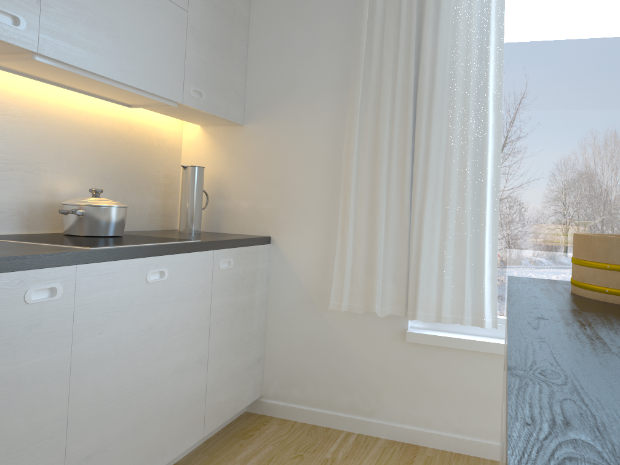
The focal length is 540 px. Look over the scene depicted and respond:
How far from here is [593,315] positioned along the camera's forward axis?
968 mm

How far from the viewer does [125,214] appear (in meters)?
2.27

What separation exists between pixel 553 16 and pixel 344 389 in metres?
2.08

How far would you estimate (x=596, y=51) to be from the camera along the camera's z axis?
2.46 meters

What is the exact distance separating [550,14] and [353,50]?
939mm

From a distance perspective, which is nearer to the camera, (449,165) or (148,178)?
(449,165)

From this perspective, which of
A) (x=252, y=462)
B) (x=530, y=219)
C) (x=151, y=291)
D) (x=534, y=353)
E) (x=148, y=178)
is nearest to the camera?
(x=534, y=353)

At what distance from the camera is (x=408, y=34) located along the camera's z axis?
8.49 ft

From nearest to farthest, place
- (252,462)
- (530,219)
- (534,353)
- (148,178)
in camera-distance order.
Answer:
(534,353) → (252,462) → (530,219) → (148,178)

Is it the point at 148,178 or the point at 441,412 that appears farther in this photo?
the point at 148,178

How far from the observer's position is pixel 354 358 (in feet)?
9.17

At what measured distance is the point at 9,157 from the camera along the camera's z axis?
2.05 m

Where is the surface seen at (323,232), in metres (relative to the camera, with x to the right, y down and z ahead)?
(0.07, 0.00, 2.83)

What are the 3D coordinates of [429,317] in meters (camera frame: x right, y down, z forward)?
(0.55, 0.39, 2.53)

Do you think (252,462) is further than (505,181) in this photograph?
No

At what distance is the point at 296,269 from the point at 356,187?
1.80ft

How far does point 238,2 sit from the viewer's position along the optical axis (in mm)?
2821

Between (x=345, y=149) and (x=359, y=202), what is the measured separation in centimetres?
28

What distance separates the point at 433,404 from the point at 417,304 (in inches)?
20.6

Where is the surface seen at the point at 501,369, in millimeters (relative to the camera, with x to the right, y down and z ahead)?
(884, 630, 2554)

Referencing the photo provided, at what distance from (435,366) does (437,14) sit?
169cm

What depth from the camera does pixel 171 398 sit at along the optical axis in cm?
215

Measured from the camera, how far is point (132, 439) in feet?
6.38
